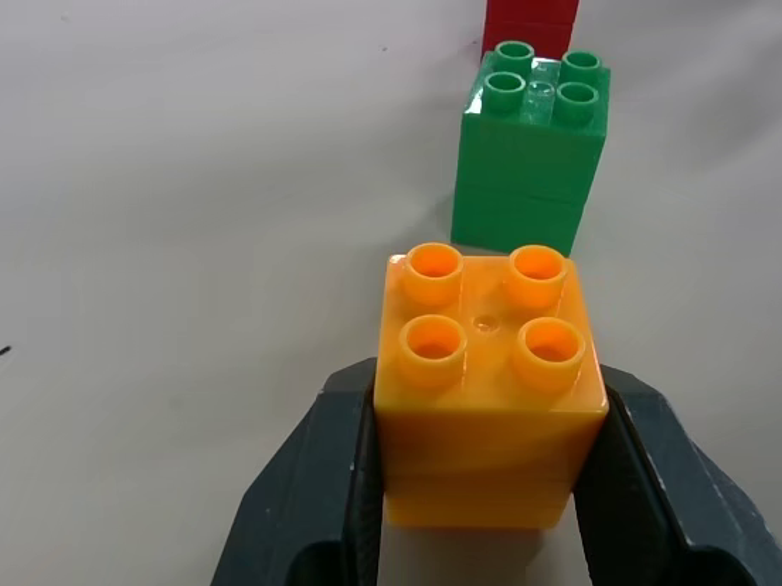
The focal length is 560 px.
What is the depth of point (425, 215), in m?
0.152
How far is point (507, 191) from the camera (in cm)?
13.4
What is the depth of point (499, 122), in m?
0.121
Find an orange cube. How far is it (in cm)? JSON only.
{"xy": [493, 404], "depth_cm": 7.4}
